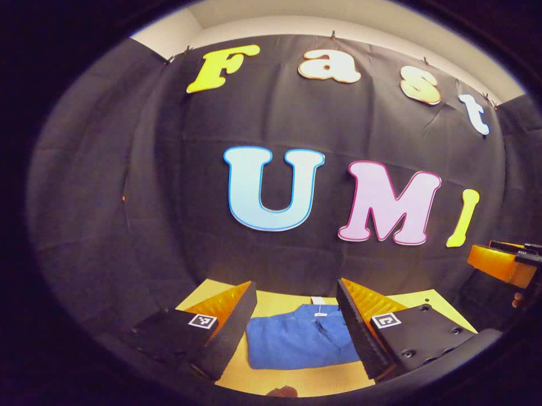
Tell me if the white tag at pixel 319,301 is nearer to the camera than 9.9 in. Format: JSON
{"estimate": false}
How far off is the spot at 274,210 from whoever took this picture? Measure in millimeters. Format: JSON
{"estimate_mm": 612}
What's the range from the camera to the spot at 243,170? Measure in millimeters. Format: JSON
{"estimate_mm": 607}
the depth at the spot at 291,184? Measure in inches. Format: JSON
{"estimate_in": 22.9}
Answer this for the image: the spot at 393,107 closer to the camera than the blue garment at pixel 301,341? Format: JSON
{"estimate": false}
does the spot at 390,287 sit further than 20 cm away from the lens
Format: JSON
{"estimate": true}
